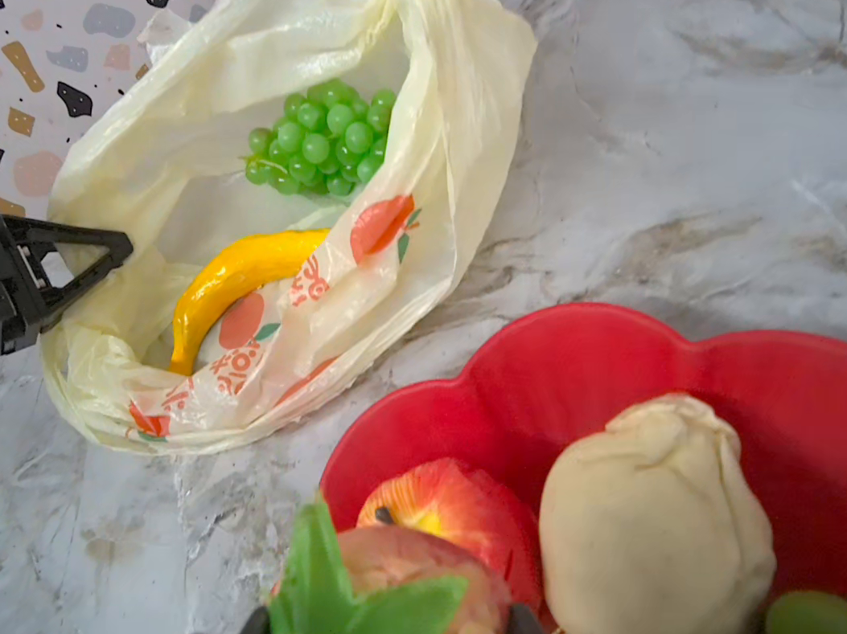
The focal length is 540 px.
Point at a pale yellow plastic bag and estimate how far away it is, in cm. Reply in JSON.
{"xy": [298, 31], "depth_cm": 32.7}
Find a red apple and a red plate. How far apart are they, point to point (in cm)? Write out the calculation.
Red apple: pixel (450, 507), depth ≈ 17.9 cm
Red plate: pixel (801, 415), depth ≈ 17.9 cm
Offset across the image ≈ 11.9 cm
Depth offset = 17.9 - 17.9 = 0.0 cm
Straight-line distance = √(offset across the image² + depth offset²) = √(11.9² + 0.0²) = 11.9 cm
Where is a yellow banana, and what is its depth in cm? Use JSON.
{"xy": [240, 274], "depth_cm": 37.8}
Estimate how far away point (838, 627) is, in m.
0.130
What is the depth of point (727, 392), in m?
0.190
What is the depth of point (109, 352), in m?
0.354
